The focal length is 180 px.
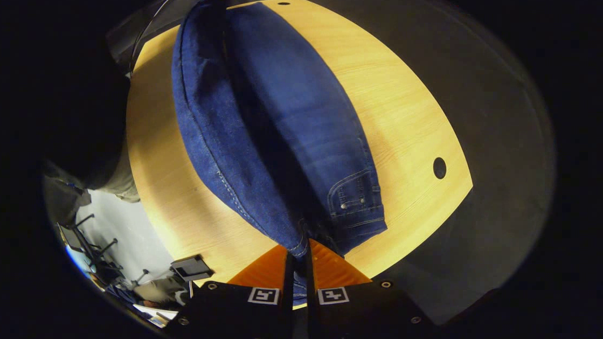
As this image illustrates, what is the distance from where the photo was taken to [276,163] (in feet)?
0.789

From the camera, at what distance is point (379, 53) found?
0.300 m

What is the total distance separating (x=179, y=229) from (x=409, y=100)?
53.0cm

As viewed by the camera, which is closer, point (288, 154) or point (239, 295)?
point (239, 295)

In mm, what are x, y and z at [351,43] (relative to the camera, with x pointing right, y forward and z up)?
(123, 296, 344)

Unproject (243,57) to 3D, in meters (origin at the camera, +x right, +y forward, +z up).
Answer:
(-0.107, 0.249, 0.242)

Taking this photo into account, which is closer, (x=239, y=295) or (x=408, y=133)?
(x=239, y=295)

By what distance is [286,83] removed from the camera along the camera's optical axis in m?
0.252

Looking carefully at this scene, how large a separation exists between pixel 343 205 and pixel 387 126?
0.583 feet

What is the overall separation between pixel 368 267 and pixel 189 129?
346 millimetres

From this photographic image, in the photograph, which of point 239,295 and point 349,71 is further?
point 349,71

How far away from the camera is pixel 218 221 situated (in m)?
0.235

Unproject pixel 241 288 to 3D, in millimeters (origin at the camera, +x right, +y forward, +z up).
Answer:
(-29, 61, -66)

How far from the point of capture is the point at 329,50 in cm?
28.5

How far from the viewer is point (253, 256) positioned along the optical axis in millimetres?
236

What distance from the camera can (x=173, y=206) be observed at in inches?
8.94

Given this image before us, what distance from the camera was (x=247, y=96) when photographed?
247 mm

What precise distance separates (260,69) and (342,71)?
0.157 metres

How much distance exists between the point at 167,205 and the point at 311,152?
264mm

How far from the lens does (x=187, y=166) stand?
0.237 meters

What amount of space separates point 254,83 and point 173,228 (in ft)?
1.043
